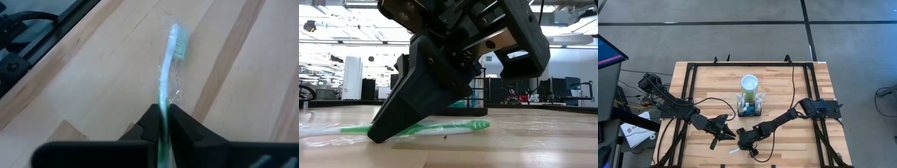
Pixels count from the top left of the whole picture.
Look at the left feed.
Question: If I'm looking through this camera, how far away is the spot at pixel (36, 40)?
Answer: 12.8 centimeters

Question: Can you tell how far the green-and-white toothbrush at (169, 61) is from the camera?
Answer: 11.5 centimeters

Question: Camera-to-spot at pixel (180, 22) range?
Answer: 13.4 centimeters

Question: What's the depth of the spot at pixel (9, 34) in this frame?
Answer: 11.6 centimeters

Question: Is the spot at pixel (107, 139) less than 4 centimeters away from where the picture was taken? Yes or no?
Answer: no

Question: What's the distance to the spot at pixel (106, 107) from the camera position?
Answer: 10.8 centimeters

